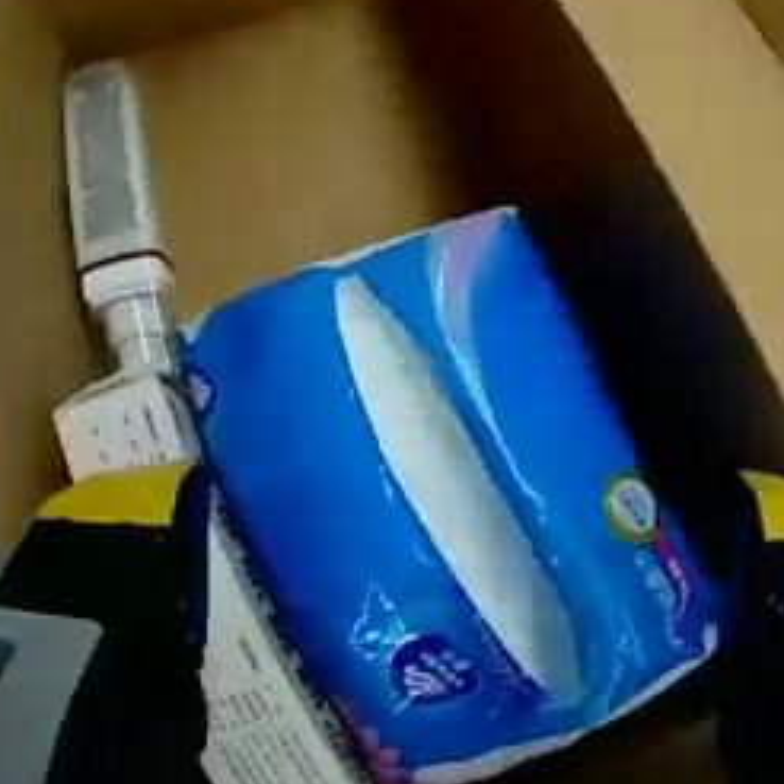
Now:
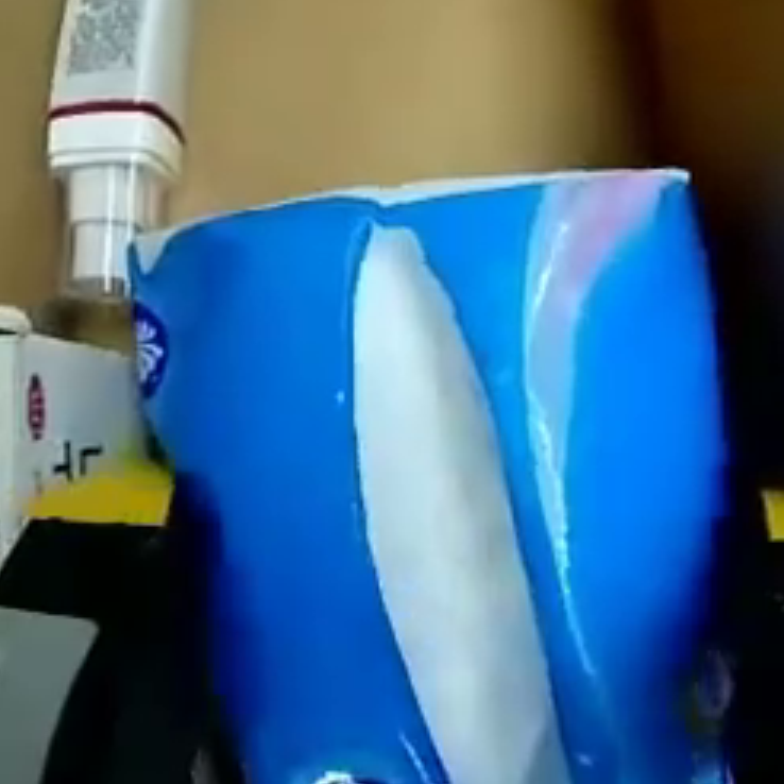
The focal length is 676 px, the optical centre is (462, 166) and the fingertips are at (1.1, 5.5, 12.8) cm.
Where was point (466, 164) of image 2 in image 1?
[378, 232]
